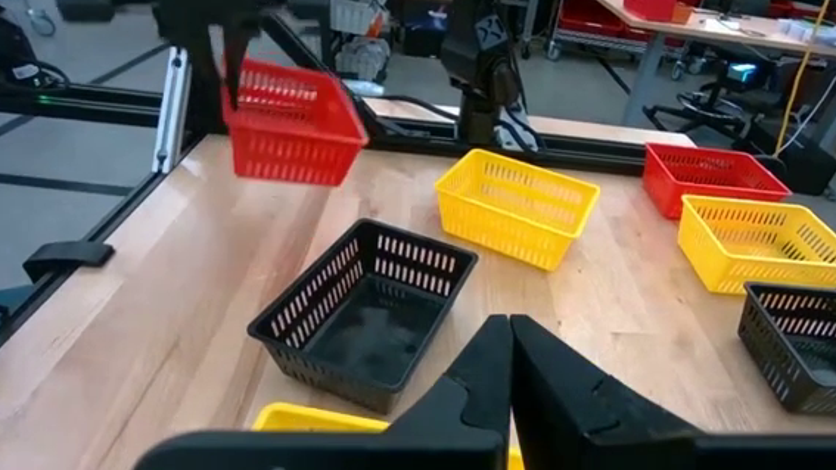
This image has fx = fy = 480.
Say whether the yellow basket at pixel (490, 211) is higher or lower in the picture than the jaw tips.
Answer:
Higher.
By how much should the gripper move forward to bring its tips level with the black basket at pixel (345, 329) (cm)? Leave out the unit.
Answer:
24.0
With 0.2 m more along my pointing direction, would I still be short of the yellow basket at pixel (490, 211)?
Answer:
Yes.
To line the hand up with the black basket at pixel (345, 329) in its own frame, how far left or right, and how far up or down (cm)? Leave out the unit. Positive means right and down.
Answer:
-10.4, 13.7
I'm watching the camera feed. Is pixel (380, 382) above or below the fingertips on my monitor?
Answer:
Below.
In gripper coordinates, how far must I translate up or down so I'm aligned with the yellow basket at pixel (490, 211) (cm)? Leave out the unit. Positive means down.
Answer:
6.8
